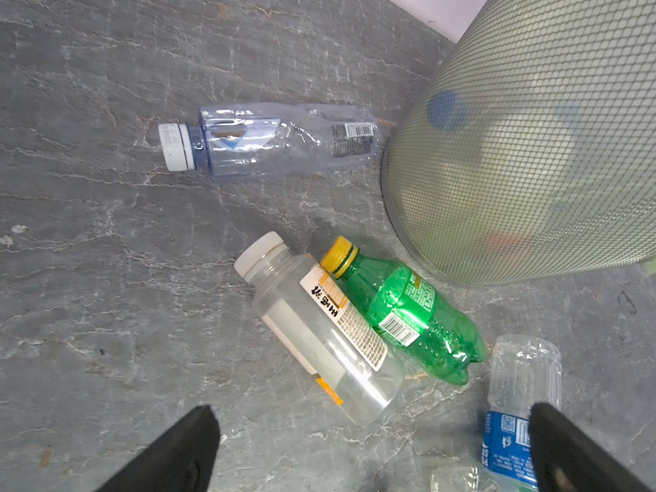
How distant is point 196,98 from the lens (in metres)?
0.302

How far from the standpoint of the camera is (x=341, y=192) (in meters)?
0.326

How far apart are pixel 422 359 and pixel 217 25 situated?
0.359 metres

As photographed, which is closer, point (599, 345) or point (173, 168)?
point (173, 168)

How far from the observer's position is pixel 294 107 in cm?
27.3

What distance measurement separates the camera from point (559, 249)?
0.206 m

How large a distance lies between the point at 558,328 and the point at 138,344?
458 mm

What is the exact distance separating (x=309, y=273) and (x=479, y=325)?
22.4cm

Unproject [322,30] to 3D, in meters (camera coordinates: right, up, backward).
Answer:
(-0.004, 0.238, -0.375)

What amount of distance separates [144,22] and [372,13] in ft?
0.873

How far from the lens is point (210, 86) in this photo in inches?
12.19

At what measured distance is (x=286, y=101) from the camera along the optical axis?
0.333m

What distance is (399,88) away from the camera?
0.392 m

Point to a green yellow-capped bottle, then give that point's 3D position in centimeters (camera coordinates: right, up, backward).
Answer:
(407, 310), at (6.5, -4.8, -24.7)

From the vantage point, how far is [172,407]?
236mm

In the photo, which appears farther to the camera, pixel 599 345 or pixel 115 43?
pixel 599 345

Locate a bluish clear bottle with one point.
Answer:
(271, 137)

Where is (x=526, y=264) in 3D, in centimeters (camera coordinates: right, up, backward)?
(16.3, -1.4, -24.0)

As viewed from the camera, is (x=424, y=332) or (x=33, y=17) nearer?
(x=424, y=332)
